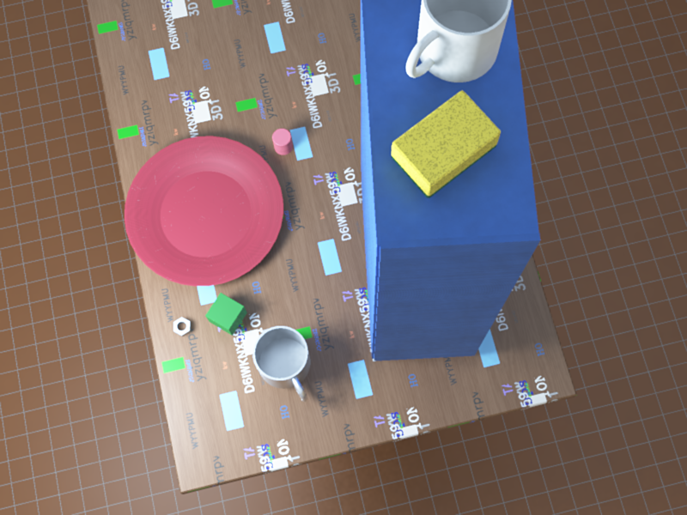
- the spot at (281,381) depth: 1.51m
- depth reading for the sponge at pixel (445,143): 0.99m
- the mug at pixel (282,358) camera range: 1.59m
- depth of the spot at (252,239): 1.64m
